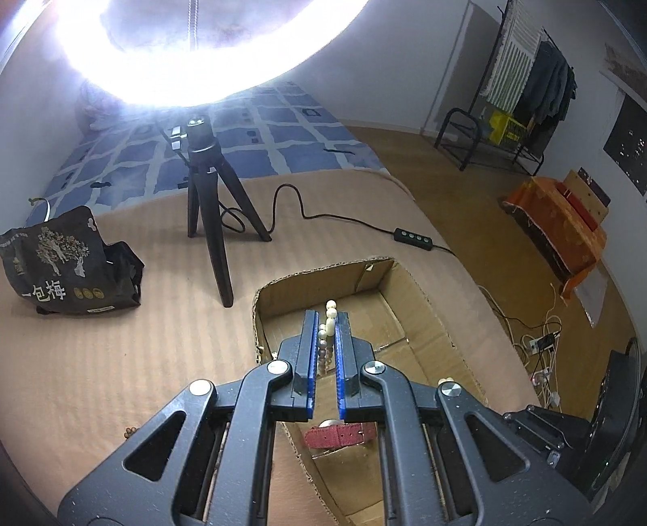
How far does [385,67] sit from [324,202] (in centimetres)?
146.9

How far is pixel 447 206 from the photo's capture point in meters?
1.14

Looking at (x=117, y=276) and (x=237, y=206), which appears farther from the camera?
(x=237, y=206)

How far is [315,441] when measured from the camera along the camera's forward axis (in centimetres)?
15.7

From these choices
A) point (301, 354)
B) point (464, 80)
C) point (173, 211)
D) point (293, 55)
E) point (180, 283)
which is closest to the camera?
point (301, 354)

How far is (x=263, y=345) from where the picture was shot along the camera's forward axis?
0.21 m

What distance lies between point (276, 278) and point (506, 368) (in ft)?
1.20

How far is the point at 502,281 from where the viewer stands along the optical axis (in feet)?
2.82

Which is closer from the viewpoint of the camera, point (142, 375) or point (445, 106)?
point (142, 375)

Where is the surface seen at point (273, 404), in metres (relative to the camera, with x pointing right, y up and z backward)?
(-0.015, -0.044, -0.063)

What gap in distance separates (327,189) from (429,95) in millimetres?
1724

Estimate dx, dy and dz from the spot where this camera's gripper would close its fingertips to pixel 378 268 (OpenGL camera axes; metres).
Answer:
(0.062, 0.021, -0.151)

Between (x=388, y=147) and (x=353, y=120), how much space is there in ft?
1.08

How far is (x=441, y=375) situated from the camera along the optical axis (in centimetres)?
23.1

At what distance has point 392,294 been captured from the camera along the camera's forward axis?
0.30m

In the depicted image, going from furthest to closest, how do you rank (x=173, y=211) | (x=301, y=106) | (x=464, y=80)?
(x=464, y=80) → (x=301, y=106) → (x=173, y=211)

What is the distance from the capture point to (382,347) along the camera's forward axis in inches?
10.43

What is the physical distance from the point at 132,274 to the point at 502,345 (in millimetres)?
533

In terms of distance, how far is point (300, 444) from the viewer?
162 mm

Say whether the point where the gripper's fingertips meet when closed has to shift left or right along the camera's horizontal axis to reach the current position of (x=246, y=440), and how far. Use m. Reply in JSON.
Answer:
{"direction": "left", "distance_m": 0.018}

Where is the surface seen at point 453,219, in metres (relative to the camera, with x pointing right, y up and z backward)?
(0.617, 0.171, -1.074)

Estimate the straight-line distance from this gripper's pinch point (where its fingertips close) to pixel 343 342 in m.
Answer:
0.04

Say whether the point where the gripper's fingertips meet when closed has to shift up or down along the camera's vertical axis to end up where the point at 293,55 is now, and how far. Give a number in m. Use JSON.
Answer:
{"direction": "up", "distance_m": 0.180}

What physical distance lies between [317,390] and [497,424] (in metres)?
0.21

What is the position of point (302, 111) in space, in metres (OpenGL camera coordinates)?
(-0.079, 0.513, -0.781)

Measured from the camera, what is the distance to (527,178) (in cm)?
199.0

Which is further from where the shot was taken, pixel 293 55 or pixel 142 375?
pixel 142 375
